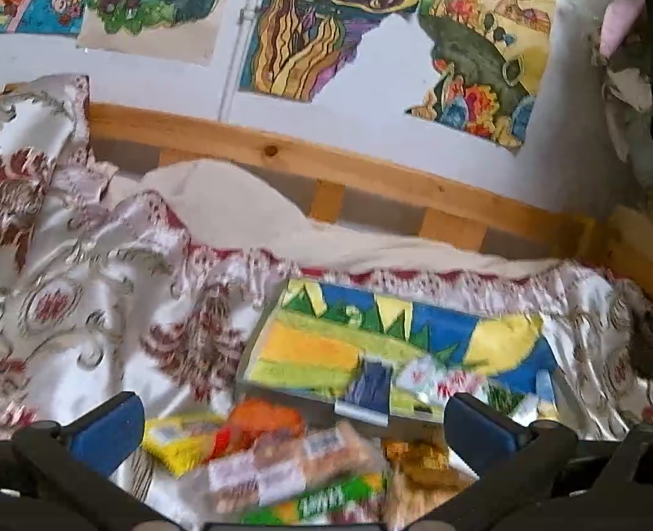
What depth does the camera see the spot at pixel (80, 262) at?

about 18.0 inches

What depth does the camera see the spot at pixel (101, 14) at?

about 26.8 inches

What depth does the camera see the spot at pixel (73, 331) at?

about 14.4 inches

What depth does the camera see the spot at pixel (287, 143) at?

about 28.8 inches

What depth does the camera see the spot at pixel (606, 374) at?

about 20.9 inches

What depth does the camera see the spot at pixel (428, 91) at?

about 30.7 inches

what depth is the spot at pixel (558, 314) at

about 25.3 inches

